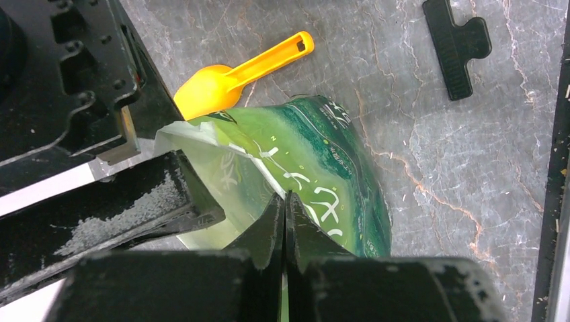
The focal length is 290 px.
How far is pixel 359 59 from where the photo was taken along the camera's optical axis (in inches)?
12.52

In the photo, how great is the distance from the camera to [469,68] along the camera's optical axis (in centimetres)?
28.4

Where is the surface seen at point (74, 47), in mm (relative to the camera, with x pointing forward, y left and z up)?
(74, 56, 29)

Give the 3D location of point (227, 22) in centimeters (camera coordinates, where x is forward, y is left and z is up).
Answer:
(35.6, 7.7, 17.2)

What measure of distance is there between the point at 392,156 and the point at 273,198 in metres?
0.249

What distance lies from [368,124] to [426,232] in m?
0.156

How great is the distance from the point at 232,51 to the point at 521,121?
1.080 feet

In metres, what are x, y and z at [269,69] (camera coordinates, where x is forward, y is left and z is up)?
(0.334, 0.023, 0.107)

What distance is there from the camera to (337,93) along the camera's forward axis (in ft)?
1.113

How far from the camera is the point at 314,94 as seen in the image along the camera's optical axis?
1.145ft

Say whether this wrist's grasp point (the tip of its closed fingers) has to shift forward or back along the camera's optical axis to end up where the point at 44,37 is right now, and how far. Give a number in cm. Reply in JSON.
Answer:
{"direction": "back", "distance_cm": 7.5}

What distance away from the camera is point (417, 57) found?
0.297 meters

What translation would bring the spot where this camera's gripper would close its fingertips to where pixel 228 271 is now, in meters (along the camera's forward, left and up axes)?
(-0.117, 0.005, 0.006)

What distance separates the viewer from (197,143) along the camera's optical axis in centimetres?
14.8

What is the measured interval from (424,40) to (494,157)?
14.4 centimetres

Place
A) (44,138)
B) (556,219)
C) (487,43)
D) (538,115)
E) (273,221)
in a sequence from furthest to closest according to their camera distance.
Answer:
(556,219) → (538,115) → (487,43) → (273,221) → (44,138)

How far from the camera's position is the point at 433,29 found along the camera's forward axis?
0.922 ft

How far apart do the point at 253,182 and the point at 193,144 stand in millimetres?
37

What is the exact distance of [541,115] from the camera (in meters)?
0.277

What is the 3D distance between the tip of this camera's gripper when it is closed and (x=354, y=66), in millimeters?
226

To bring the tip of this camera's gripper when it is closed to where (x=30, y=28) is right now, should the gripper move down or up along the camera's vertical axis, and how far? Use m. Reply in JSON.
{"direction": "up", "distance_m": 0.054}

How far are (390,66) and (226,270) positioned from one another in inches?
12.63

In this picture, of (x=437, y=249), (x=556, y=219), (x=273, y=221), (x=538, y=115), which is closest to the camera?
(x=273, y=221)

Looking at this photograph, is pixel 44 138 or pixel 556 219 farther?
pixel 556 219

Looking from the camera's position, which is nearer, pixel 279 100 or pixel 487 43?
pixel 487 43

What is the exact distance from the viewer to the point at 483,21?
0.825ft

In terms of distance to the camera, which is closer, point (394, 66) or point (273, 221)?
point (273, 221)
